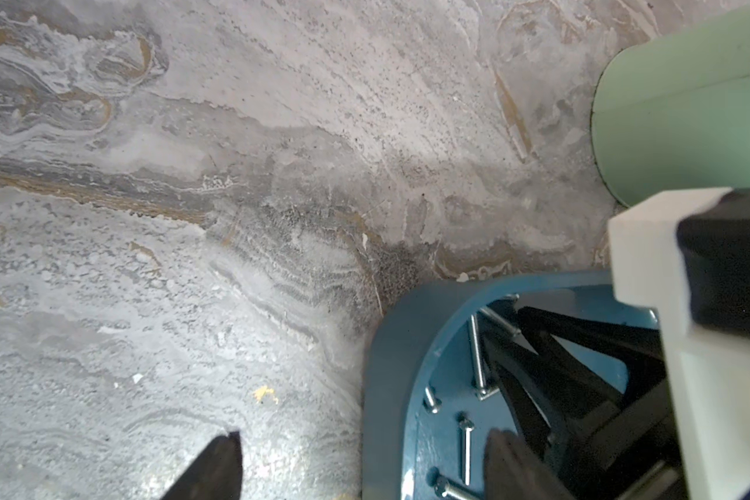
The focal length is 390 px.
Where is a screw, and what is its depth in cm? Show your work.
Location: (464, 421)
Edges: (466, 416), (470, 484)
Size in the image = sqrt((470 - 466)**2 + (484 - 416)**2) = 68 px
True size ~ 3.6 cm
Depth = focal length * true size / size in the image = 390 * 3.6 / 68 = 20.6 cm
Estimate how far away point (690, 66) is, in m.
0.195
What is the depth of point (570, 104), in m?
0.238
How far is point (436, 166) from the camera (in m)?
0.205
